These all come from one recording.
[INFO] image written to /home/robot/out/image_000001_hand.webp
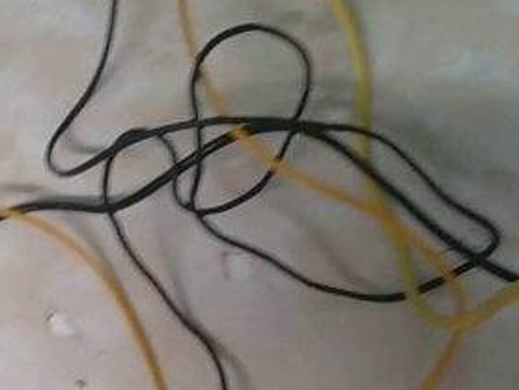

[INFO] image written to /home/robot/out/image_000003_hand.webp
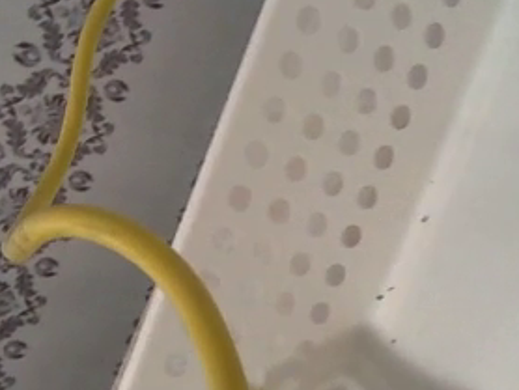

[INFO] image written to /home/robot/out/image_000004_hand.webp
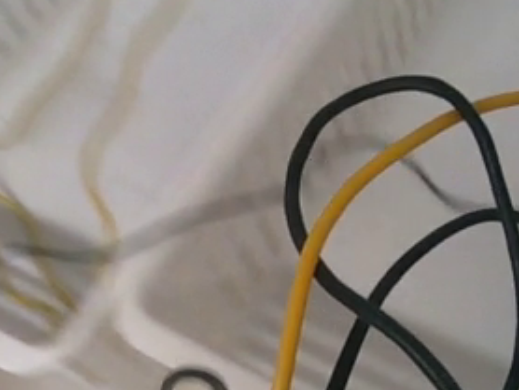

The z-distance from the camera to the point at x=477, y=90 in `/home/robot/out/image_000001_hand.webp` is 18.7 centimeters.
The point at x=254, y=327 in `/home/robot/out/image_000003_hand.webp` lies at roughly 25.0 centimeters from the camera.
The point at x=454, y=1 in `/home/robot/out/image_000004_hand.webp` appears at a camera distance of 37.4 centimeters.
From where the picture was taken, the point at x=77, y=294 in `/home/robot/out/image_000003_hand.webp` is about 47.5 centimeters away.
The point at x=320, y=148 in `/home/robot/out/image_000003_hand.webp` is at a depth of 24.6 centimeters.
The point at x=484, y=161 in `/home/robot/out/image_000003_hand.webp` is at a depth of 24.8 centimeters.
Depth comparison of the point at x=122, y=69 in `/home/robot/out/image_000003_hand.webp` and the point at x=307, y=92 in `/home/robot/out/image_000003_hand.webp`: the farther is the point at x=122, y=69 in `/home/robot/out/image_000003_hand.webp`.
